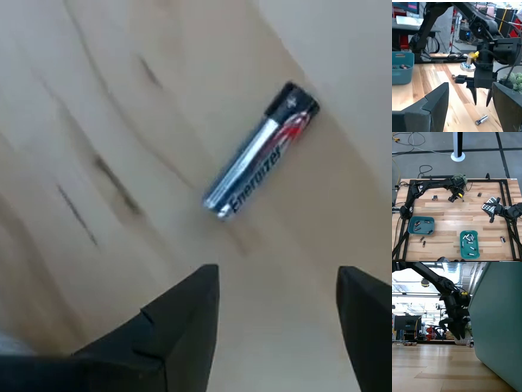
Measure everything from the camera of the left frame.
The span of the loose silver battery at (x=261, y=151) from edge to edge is 0.013 m.
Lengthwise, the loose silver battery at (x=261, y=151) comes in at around 0.052 m.
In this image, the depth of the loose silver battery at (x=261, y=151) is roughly 0.130 m.
